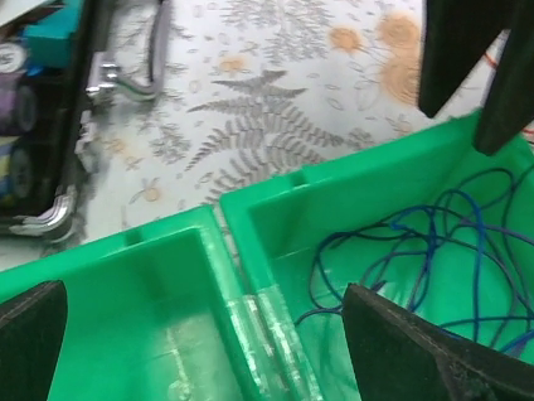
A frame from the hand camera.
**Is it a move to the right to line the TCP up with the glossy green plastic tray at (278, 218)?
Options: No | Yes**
Yes

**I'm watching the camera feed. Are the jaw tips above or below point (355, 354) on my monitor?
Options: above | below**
above

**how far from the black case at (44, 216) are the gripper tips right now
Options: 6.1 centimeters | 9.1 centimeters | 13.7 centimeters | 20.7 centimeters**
13.7 centimeters

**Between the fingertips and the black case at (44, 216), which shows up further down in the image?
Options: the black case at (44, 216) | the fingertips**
the fingertips

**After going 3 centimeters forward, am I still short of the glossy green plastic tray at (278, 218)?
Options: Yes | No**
Yes

